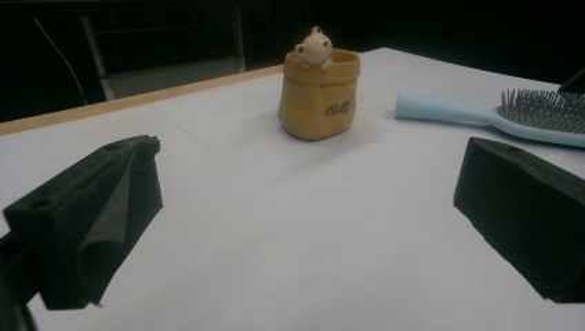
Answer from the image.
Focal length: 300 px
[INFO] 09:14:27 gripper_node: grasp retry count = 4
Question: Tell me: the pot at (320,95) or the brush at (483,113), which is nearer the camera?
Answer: the pot

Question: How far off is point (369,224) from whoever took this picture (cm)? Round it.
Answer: 21cm

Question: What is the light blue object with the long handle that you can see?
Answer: It is a hairbrush.

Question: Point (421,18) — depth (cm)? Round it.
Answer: 80cm

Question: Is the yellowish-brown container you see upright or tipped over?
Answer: Upright

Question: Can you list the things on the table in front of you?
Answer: A sack-shaped pot with an animal figure, and a hairbrush

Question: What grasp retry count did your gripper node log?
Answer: The logged grasp retry count was 4.

